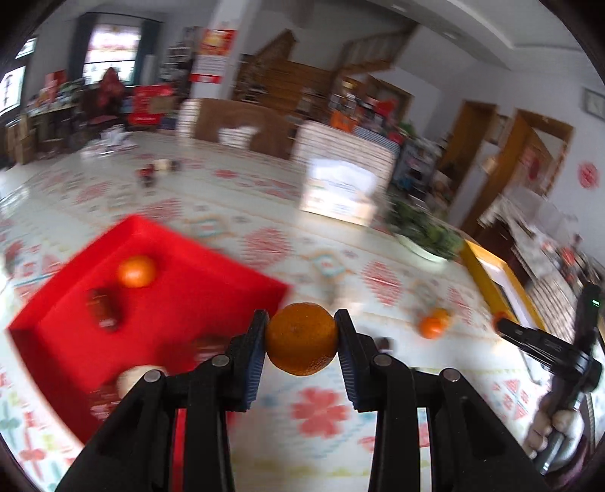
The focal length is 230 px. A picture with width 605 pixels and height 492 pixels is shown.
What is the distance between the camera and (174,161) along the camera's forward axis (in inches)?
17.07

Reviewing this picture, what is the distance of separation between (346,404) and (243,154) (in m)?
0.661

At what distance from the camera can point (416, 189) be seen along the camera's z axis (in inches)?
139.07

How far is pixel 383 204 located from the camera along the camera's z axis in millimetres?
630

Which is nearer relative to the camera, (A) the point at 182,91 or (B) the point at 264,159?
(B) the point at 264,159

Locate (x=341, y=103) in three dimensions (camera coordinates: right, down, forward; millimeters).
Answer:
(474, -1820, 2340)

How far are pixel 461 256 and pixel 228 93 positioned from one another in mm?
2861

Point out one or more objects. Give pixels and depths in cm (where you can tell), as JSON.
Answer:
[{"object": "dark fruit", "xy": [103, 309]}, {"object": "pale fruit", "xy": [132, 379]}, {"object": "red tray", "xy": [212, 288], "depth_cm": 24.6}, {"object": "loose orange", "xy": [432, 324], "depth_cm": 26.9}]

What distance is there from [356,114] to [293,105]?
3.934 ft

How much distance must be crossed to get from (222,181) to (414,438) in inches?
19.86

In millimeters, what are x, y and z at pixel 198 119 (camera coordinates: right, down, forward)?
(-421, -555, 764)

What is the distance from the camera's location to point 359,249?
1.333 ft

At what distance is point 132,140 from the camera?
54.7 cm

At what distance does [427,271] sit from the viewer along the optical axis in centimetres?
42.3

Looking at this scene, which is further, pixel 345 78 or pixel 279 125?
pixel 345 78

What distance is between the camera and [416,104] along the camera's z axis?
366.1 cm

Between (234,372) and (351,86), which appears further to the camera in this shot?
(351,86)

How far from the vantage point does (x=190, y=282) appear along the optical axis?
241 millimetres
